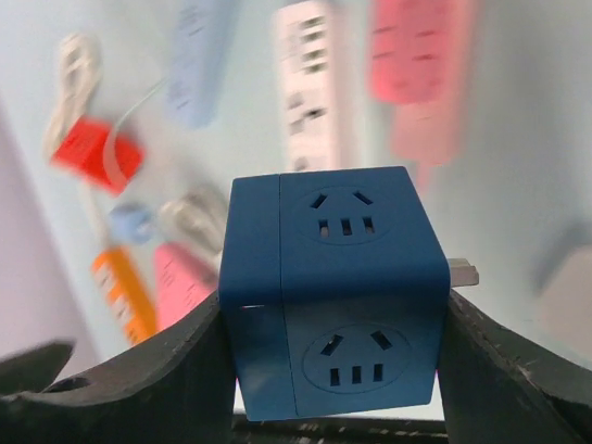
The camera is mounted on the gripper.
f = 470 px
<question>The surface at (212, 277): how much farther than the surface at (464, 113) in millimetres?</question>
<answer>217</answer>
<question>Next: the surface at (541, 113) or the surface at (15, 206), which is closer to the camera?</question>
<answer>surface at (541, 113)</answer>
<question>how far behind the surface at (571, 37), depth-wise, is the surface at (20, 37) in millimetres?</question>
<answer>447</answer>
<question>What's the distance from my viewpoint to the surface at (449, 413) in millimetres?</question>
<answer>112</answer>
